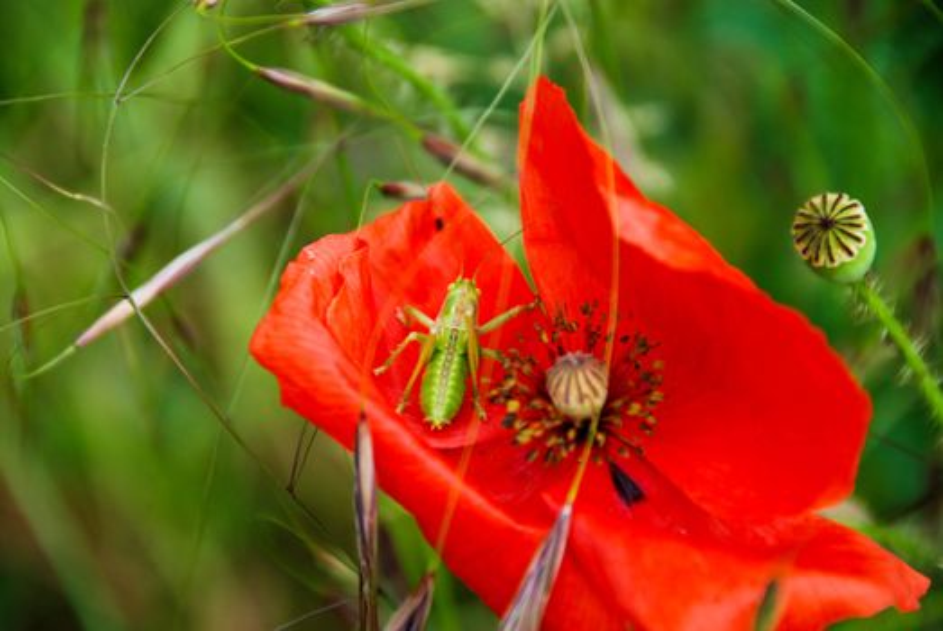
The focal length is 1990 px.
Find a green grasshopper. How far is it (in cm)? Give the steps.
Position in the image: (449, 352)
Endpoints: (426, 419), (476, 285)
Size in pixels = sqrt((476 - 426)^2 + (419 - 285)^2) = 143 px
True size ≈ 1.5 cm
Depth = focal length * true size / size in pixels = 1990 * 1.5 / 143 = 20.9 cm
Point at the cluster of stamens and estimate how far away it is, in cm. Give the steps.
Position in the image: (579, 390)
Endpoints: (491, 401), (660, 379)
Size in pixels = sqrt((660 - 491)^2 + (401 - 379)^2) = 170 px
True size ≈ 1.9 cm
Depth = focal length * true size / size in pixels = 1990 * 1.9 / 170 = 22.2 cm
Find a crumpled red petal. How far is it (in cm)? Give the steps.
Position in the image: (704, 332)
Endpoints: (523, 105), (833, 502)
Size in pixels = sqrt((833 - 523)^2 + (502 - 105)^2) = 504 px
True size ≈ 5.2 cm
Depth = focal length * true size / size in pixels = 1990 * 5.2 / 504 = 20.5 cm
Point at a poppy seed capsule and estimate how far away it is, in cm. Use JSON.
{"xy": [835, 237], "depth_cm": 20.2}
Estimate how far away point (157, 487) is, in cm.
25.2
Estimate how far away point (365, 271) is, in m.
0.21
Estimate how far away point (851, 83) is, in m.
0.28
